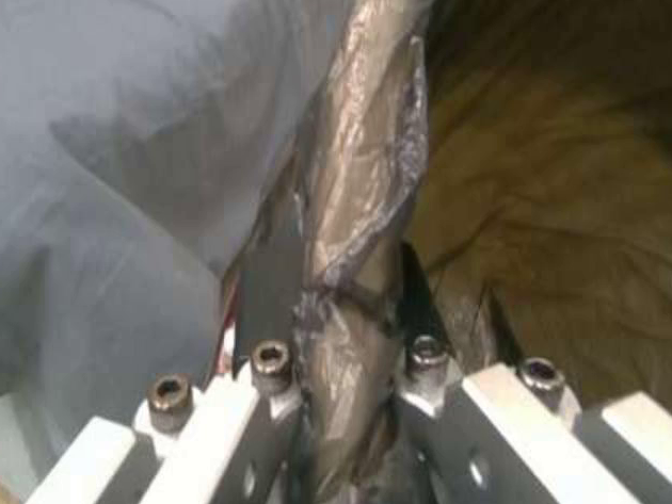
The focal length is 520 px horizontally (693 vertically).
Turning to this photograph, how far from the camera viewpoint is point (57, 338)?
0.312 metres

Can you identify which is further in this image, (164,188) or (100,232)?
(164,188)

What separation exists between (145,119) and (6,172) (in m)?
0.102

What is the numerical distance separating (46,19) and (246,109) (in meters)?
0.183

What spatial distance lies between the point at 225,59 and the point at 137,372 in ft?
0.718

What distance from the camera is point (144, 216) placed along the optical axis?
0.351 metres

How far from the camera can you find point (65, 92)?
0.330 meters

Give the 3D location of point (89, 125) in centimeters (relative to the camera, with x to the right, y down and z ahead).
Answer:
(-15.9, -6.1, 32.3)

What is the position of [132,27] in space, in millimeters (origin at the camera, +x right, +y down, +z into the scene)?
(-165, -138, 409)

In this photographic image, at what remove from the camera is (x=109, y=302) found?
1.048 feet

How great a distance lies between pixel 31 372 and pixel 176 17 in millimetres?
245

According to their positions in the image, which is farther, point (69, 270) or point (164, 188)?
point (164, 188)

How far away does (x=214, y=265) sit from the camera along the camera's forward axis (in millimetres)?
490

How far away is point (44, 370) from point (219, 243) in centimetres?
19.7

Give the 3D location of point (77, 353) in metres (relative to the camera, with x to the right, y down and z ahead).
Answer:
(-0.164, 0.049, 0.321)

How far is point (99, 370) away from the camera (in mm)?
331

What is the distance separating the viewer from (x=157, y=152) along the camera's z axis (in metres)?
0.375

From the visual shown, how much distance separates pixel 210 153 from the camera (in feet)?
1.471

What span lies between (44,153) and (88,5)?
179 mm

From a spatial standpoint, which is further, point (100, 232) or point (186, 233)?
point (186, 233)

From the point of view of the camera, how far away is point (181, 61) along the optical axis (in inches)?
16.07
